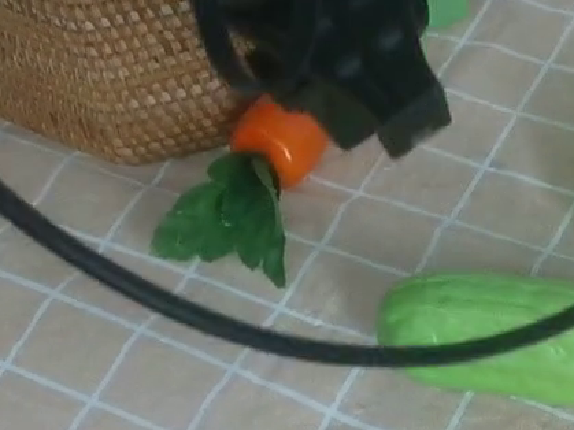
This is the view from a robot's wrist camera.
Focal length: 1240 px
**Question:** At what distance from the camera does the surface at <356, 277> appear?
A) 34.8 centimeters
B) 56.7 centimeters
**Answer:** B

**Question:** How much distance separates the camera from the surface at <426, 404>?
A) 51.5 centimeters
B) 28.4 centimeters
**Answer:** A

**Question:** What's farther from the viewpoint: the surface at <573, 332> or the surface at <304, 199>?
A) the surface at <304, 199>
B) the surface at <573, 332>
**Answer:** A

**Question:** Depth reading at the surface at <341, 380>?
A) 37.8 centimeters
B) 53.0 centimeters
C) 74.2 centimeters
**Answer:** B

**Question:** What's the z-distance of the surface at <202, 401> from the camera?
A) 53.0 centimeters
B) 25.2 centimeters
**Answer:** A

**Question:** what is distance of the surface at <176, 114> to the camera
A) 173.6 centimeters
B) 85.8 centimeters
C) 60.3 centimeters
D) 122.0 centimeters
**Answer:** C

